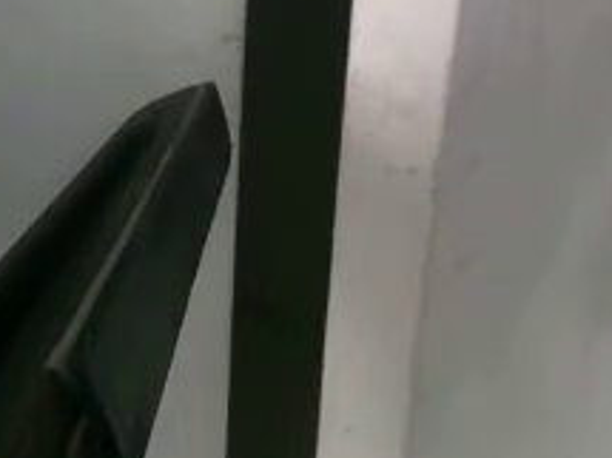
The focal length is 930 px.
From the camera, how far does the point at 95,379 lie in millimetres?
89

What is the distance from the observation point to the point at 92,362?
3.53 inches

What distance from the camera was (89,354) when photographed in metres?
0.089

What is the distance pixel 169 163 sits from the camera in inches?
4.33
